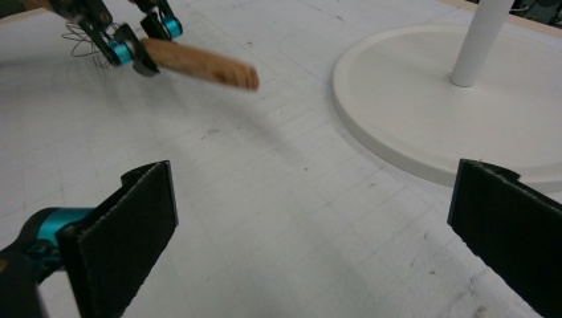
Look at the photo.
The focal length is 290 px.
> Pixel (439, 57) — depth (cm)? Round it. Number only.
26
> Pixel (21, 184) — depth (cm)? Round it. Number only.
21
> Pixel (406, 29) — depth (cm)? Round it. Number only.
30
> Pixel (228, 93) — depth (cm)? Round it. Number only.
26
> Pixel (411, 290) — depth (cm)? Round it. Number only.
14
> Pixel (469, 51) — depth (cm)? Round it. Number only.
21
